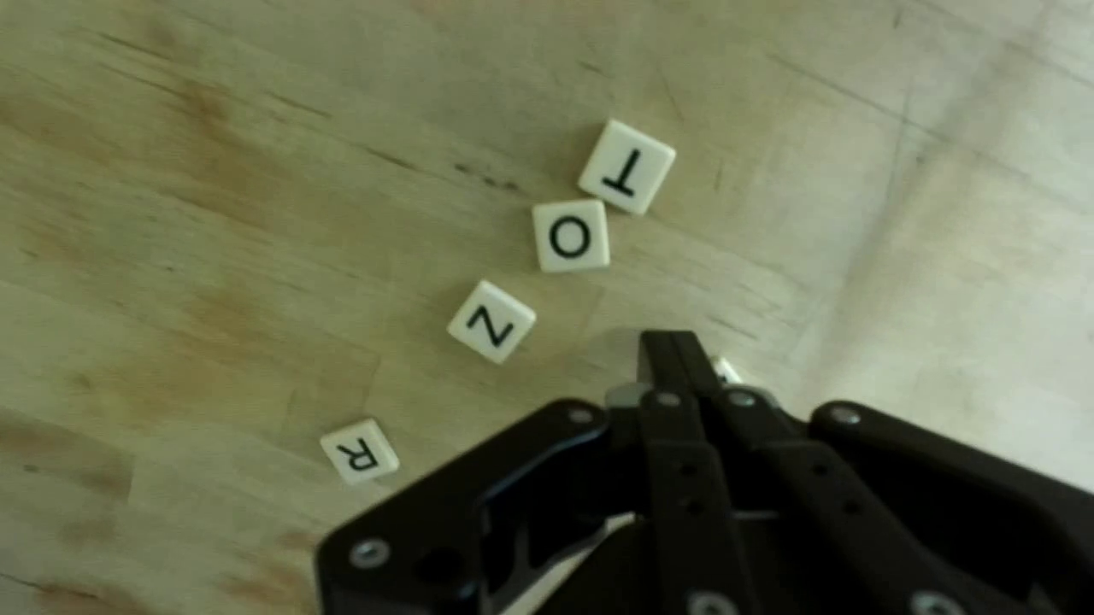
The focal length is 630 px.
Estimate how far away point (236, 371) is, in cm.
19.1
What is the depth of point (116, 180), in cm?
17.1
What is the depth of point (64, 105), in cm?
16.4
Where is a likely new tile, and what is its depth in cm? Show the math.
Position in the image: (632, 159)
Endpoints: (610, 202), (644, 134)
Size in pixels = sqrt((644 - 610)**2 + (202 - 134)**2) = 76 px
Physical size ~ 1.9 cm
Depth = focal length * physical size / size in pixels = 630 * 1.9 / 76 = 15.8 cm
